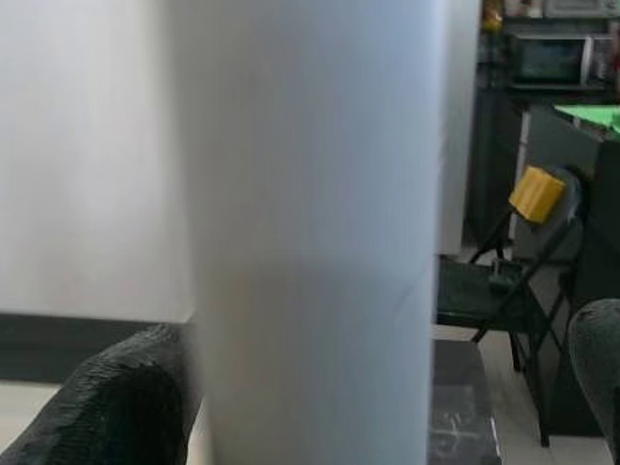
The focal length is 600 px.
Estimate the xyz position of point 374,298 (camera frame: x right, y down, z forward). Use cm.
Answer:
(0.7, 0.7, 6.2)

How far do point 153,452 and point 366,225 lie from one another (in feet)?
0.131

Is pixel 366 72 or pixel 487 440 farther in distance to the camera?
pixel 487 440

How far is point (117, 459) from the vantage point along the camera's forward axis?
2.64 inches

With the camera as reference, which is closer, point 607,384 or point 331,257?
point 331,257

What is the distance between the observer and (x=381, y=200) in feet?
0.198

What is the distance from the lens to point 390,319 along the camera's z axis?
0.064 metres

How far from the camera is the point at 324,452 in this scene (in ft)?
0.221

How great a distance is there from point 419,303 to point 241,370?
22 mm

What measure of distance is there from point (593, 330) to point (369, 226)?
4.9 centimetres

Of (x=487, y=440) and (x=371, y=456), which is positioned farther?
(x=487, y=440)

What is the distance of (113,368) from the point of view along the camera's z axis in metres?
0.077

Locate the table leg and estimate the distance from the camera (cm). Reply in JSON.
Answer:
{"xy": [315, 286], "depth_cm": 6.1}

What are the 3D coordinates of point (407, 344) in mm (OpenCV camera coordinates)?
(11, 13, 66)

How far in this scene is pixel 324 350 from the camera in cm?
6.3

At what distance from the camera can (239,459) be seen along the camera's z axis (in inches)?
2.84

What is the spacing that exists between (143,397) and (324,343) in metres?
0.027

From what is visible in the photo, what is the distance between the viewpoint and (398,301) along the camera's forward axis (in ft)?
0.210
